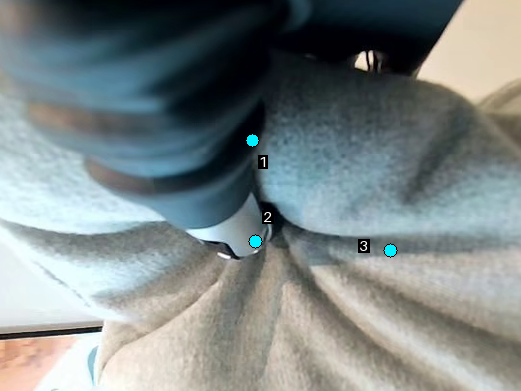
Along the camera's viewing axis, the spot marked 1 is 7.1 cm out.
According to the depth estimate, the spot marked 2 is 9.8 cm from the camera.
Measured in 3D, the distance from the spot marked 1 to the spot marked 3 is 5.6 cm.
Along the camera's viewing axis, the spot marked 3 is 9.3 cm out.
